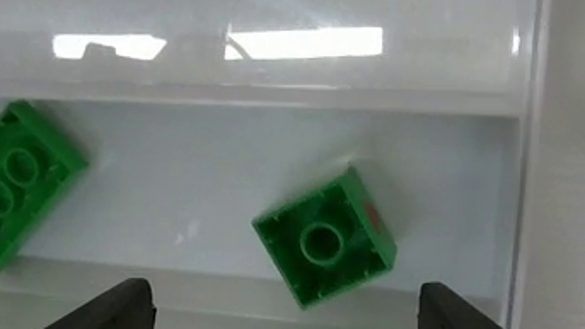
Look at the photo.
Operator: Tell me how much farther the gripper must advance to line up with the green brick @ [26, 164].
Robot: It's 3.0 in.
Operator: Is the green brick @ [26, 164] on the left or right of the gripper as seen in the photo?
Robot: Looks like left.
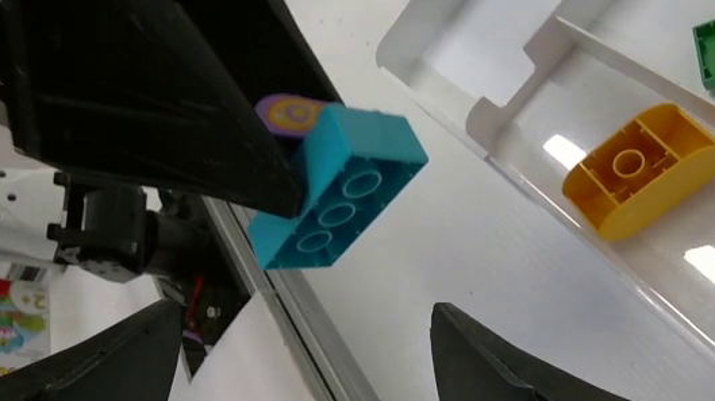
Operator: Tell me how much farther the gripper must advance to line up with the teal lego @ [358, 157].
Robot: It's 1.3 in.
Operator: Is the teal lego @ [358, 157] on the left or right of the gripper as seen in the photo?
Robot: Looks like right.
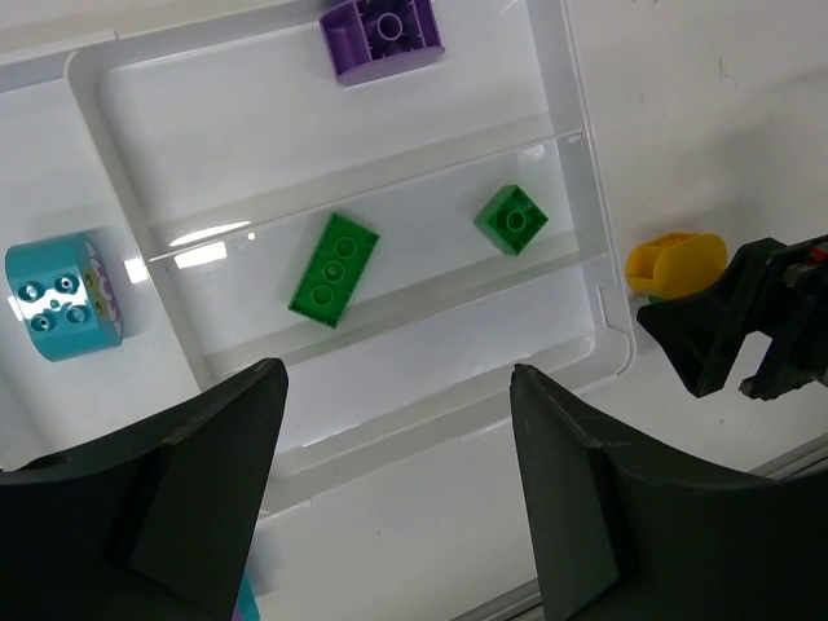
Operator: Tell me how much farther the gripper must advance to line up with the purple lego @ [378, 39].
Robot: It's 7.6 in.
Operator: Is the purple lego @ [378, 39] on the left or right of the gripper as seen in the photo?
Robot: Looks like left.
